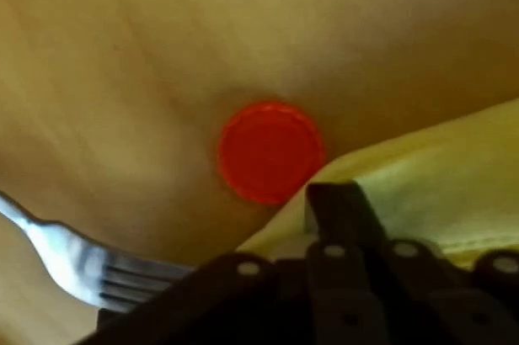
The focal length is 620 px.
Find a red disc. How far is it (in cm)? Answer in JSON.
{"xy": [270, 143], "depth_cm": 17.7}
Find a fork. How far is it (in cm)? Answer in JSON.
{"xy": [109, 278], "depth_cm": 20.6}
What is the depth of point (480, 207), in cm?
15.7
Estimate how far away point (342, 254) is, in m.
0.13
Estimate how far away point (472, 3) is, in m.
0.16
